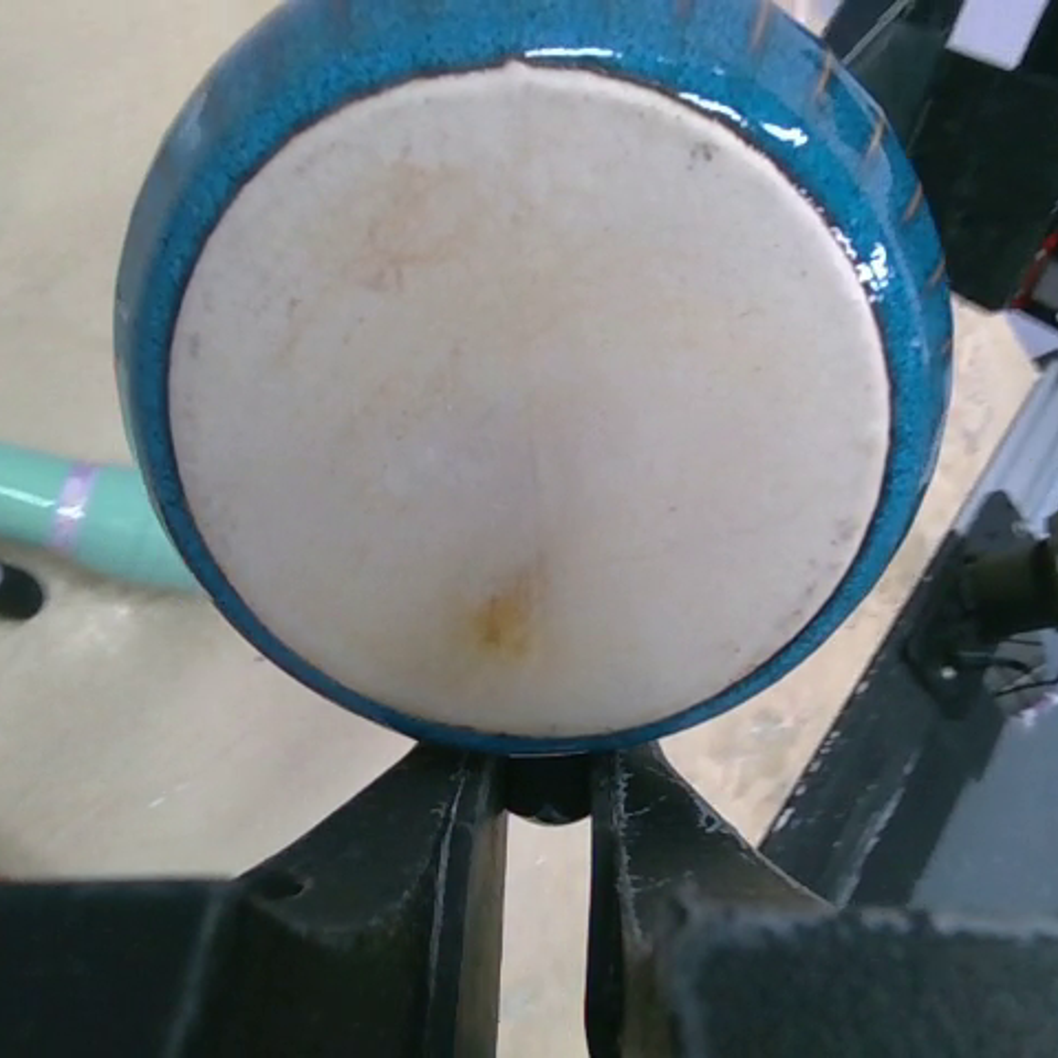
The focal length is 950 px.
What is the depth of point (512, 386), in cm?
7.9
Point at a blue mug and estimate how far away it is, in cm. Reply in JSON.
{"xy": [532, 303], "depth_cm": 7.6}
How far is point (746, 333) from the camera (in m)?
0.077
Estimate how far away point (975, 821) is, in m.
0.650
